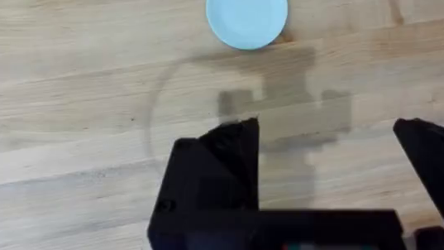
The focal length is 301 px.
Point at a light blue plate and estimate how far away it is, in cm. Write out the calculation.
Pixel: (247, 8)
Edges: (205, 8), (288, 8)
Size in the image = 288 − 205 = 83 px
Real size ≈ 11.6 cm
Depth = focal length × real size ÷ size in the image = 301 × 11.6 ÷ 83 = 42.1 cm
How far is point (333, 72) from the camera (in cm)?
44.6
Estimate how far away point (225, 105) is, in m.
0.442
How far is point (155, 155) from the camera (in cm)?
44.3
